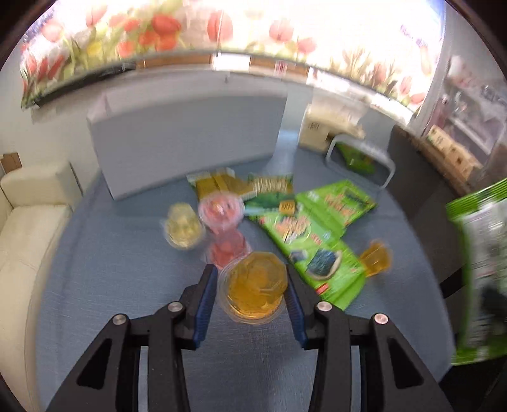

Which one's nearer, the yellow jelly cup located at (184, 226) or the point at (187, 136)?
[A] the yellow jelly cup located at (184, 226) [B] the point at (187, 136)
A

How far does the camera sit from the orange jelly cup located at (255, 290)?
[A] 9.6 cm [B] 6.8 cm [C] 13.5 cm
A

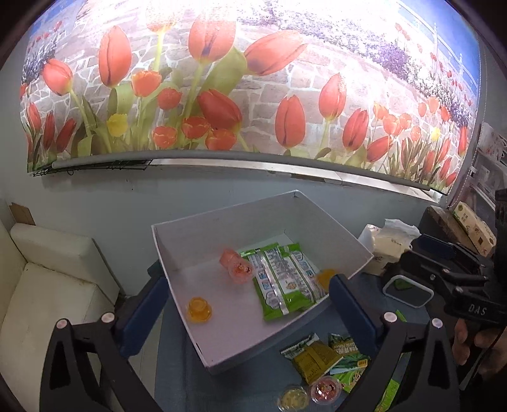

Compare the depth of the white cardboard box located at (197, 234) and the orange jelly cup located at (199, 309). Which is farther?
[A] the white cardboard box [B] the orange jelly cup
A

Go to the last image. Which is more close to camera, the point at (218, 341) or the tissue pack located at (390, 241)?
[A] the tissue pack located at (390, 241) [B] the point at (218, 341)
B

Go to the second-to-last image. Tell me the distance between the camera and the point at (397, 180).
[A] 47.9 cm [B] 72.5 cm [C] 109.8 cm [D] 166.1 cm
B

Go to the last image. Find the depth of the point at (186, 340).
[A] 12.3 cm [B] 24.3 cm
B

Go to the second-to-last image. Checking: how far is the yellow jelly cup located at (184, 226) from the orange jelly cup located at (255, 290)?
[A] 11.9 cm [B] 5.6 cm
A

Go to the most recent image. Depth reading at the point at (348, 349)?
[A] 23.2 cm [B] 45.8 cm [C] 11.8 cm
A

